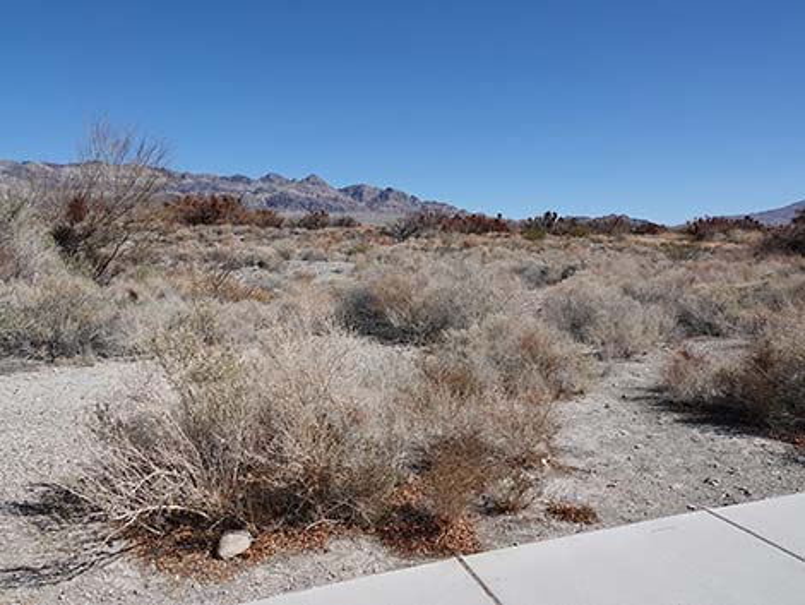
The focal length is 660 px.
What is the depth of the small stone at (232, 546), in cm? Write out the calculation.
Edge pixels: (215, 552), (253, 537)
True size ≈ 24.2 cm
Size in pixels = √((253 - 215)² + (552 - 537)²) = 41 px
Distance = focal length · true size / size in pixels = 660 · 24.2 / 41 = 389.6 cm
